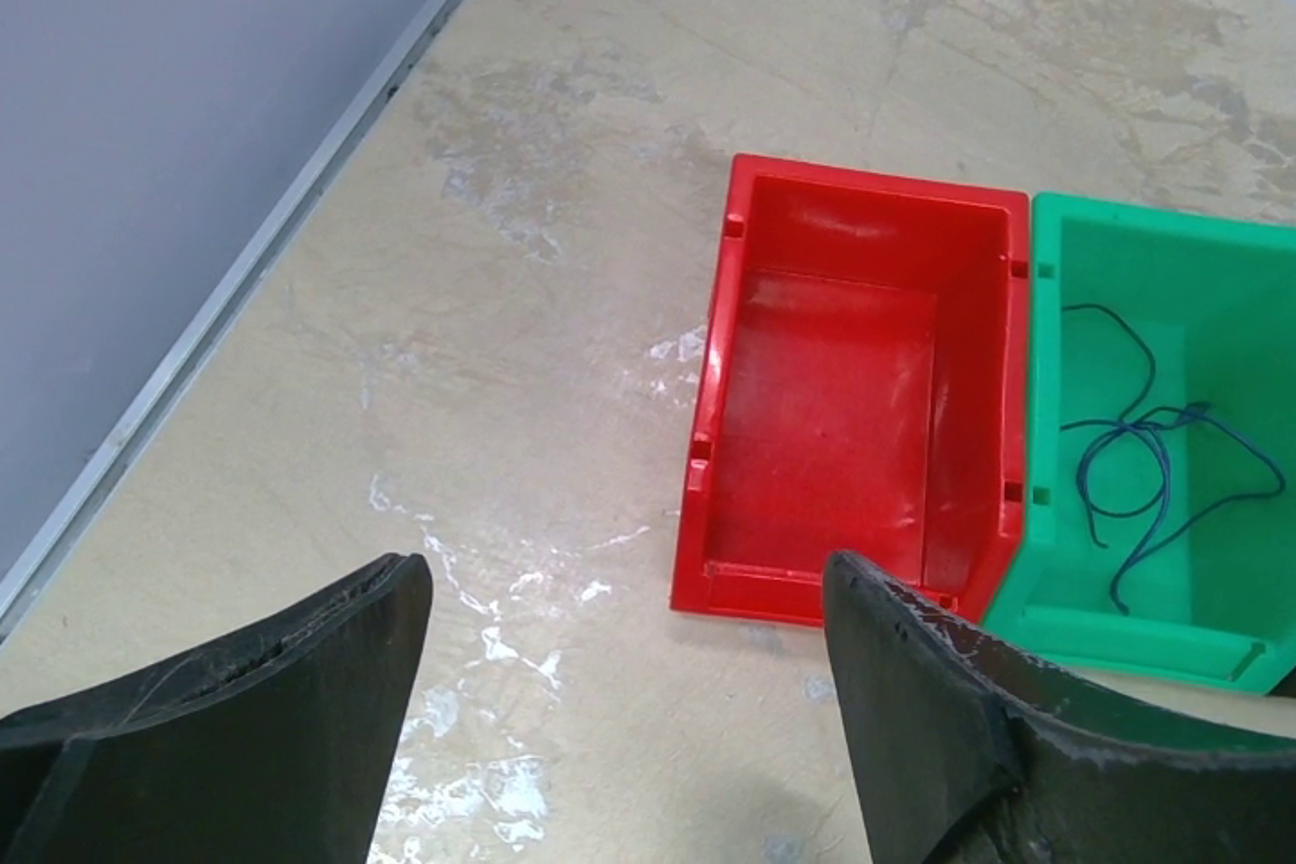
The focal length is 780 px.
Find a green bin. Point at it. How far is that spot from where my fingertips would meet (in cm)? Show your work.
Where the fingertips would meet: at (622, 570), depth ≈ 14.8 cm
Green bin: at (1221, 288), depth ≈ 33.2 cm
Forward = object depth - fingertip depth = 33.2 - 14.8 = 18.4 cm
Right of the fingertips ≈ 25.0 cm
Down from the fingertips ≈ -9.0 cm
Distance = √(forward² + right² + down²) = √(18.4² + 25.0² + (-9.0)²) = 32.3 cm
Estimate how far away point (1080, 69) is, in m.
0.413
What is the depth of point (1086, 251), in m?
0.322
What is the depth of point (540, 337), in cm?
37.2
